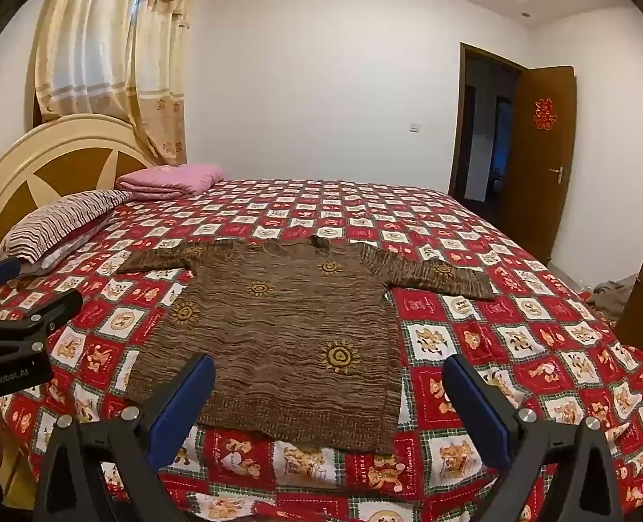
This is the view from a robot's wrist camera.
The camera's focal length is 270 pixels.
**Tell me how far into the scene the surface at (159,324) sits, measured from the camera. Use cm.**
39.4 cm

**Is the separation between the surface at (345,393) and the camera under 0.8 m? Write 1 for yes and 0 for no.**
1

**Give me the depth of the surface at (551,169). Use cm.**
174.7 cm

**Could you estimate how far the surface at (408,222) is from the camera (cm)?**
94.1 cm

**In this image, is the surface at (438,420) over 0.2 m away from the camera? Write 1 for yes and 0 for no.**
1

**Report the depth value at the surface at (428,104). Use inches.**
83.9 in

